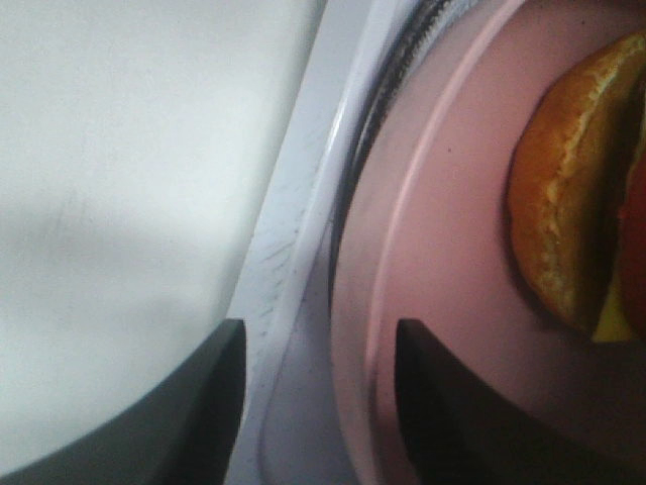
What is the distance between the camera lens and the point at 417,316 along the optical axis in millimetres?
164

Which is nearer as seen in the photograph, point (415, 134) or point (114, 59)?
point (415, 134)

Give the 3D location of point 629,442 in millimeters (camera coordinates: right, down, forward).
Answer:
(129, 92, 214)

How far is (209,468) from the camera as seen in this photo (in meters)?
0.087

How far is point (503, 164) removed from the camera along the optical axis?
0.171m

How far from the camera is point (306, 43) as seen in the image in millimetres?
186

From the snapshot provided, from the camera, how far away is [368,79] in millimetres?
143

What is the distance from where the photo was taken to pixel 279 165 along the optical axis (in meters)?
0.162

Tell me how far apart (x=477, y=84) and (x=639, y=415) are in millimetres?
162

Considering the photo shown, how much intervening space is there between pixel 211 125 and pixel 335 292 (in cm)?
8.1

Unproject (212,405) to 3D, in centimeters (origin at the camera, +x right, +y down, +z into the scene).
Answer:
(-1.9, 3.1, 8.7)

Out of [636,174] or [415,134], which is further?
[636,174]

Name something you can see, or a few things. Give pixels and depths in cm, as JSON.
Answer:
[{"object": "plate", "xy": [444, 254], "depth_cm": 16.6}]

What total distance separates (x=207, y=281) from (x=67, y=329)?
0.047m

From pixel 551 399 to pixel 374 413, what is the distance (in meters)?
0.132

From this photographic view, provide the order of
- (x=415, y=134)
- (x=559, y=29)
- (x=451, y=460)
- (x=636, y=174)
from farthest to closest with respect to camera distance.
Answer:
(x=559, y=29), (x=636, y=174), (x=415, y=134), (x=451, y=460)

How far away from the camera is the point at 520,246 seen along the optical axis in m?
0.169

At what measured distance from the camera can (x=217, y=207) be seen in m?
0.180
